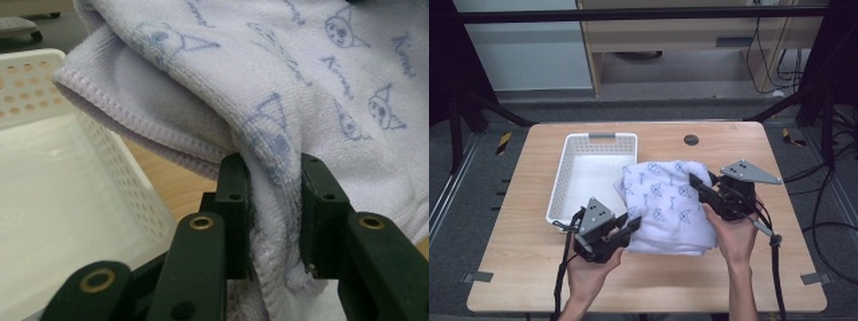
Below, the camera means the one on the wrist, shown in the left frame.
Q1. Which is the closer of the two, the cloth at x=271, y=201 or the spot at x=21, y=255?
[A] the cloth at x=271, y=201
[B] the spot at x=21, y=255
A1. [A]

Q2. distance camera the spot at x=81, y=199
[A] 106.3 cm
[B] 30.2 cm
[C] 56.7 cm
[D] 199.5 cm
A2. [B]

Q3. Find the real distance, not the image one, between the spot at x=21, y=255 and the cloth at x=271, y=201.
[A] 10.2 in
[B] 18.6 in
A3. [A]

